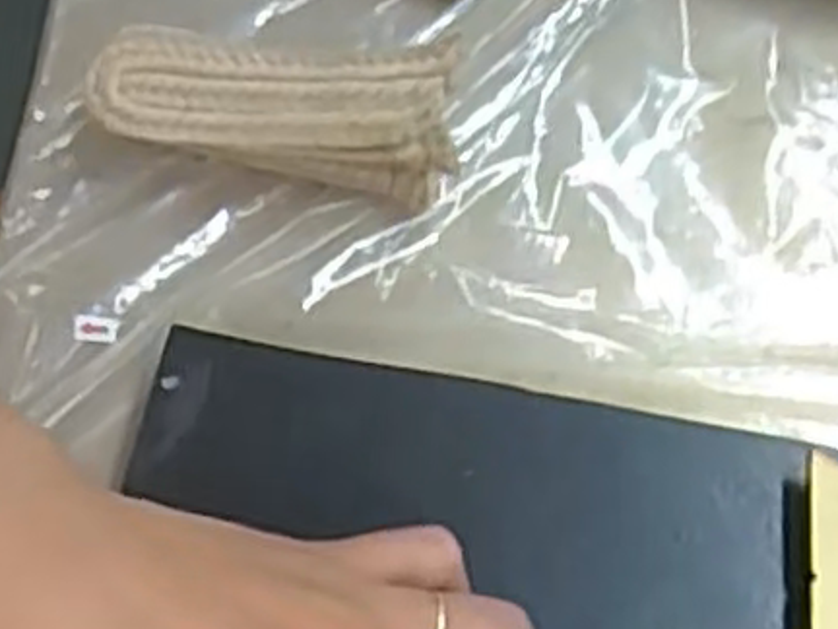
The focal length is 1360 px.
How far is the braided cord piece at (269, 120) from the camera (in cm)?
39.5
